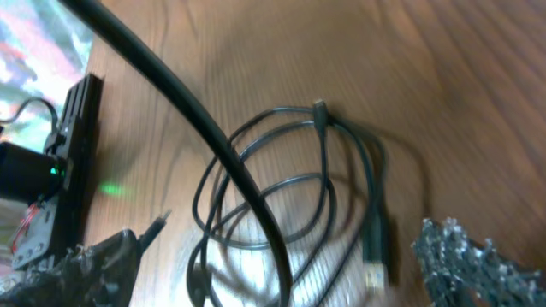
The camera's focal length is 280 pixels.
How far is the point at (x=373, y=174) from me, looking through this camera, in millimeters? Looks like 184mm.
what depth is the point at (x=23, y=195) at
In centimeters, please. Looks like 30.7cm.
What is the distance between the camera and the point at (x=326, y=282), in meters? 0.171m or so.
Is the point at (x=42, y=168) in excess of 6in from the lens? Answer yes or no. Yes
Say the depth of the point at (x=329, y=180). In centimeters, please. It's 19.7cm away.
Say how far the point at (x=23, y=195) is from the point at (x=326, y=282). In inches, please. About 13.5in apart.
